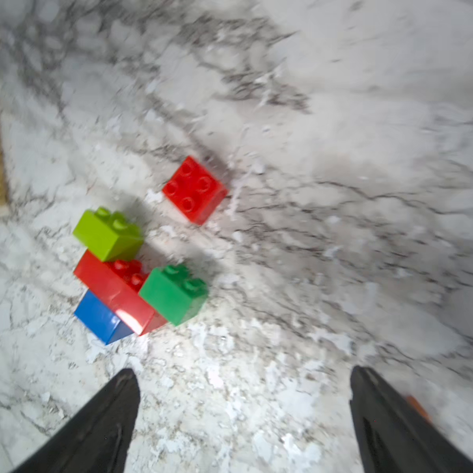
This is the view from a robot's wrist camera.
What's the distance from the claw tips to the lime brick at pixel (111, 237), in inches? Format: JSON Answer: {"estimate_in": 4.9}
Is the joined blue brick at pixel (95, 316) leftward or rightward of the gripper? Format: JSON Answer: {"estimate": "left"}
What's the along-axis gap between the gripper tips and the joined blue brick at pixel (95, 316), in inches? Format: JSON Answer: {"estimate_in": 2.7}
